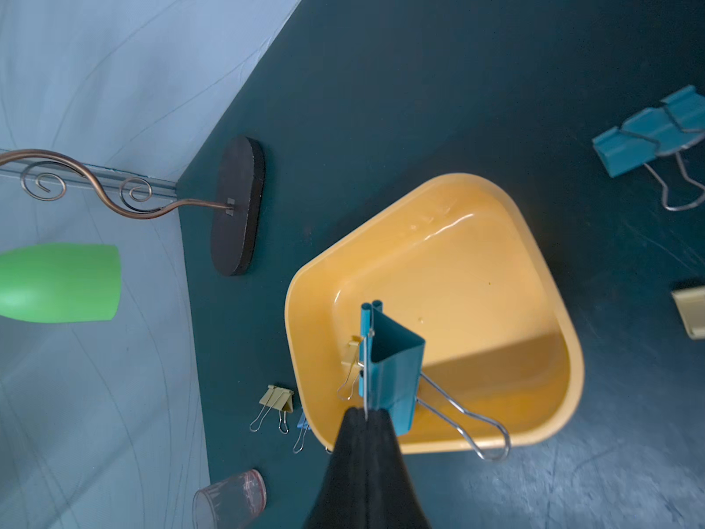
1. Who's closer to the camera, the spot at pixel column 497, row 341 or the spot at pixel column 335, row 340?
Of the spot at pixel column 497, row 341 and the spot at pixel column 335, row 340, the one in front from the camera's view is the spot at pixel column 497, row 341.
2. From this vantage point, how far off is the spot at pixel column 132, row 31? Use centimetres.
The spot at pixel column 132, row 31 has a depth from the camera of 42.9 centimetres.
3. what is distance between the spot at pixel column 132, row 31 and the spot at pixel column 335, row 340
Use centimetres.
The distance separating the spot at pixel column 132, row 31 and the spot at pixel column 335, row 340 is roughly 50.5 centimetres.
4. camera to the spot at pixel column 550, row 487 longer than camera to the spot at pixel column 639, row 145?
yes
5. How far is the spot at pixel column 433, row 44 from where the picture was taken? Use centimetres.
The camera is separated from the spot at pixel column 433, row 44 by 28.7 centimetres.
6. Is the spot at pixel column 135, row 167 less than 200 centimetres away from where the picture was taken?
yes
